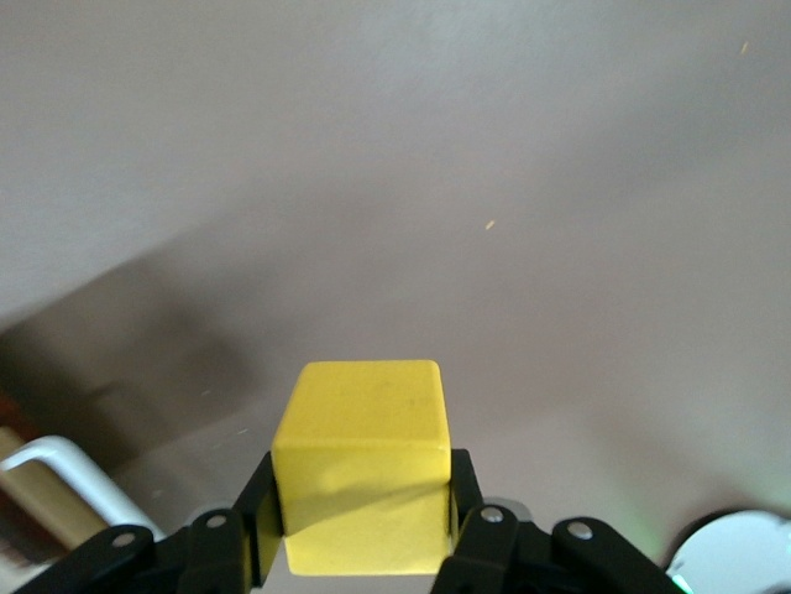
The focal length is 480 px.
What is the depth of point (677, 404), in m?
0.50
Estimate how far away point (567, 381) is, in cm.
48.1
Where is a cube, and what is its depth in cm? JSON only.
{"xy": [362, 444], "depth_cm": 12.7}
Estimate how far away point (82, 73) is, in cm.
35.4
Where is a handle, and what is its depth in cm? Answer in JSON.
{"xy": [62, 475], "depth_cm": 31.9}
